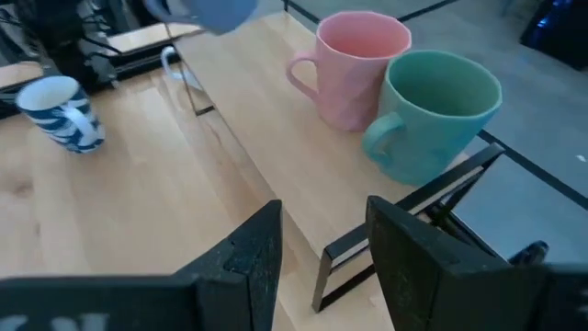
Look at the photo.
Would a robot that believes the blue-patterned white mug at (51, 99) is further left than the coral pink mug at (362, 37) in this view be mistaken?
No.
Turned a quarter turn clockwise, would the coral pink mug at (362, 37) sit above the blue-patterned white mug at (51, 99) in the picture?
No.
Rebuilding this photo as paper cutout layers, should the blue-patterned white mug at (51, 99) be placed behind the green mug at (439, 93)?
Yes.
